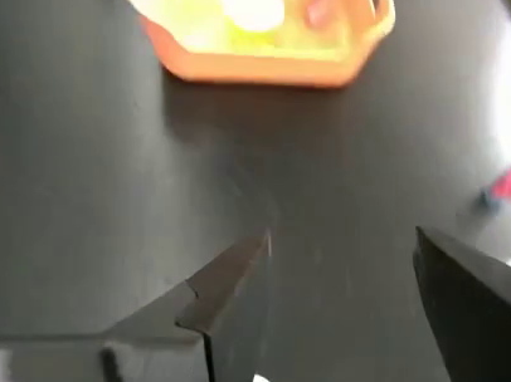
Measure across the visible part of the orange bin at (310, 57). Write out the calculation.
Physical size ~ 18.5 cm
Edges: (142, 20), (393, 20)
Size in pixels = 393 - 142 = 251 px
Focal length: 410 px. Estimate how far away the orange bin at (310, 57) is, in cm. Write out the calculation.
Depth = focal length * physical size / size in pixels = 410 * 18.5 / 251 = 30.2 cm
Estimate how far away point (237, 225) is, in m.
0.30
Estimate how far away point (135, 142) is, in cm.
32.0
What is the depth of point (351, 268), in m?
0.30
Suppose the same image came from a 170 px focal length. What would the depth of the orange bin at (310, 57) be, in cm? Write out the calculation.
Depth = focal length * physical size / size in pixels = 170 * 18.5 / 251 = 12.5 cm
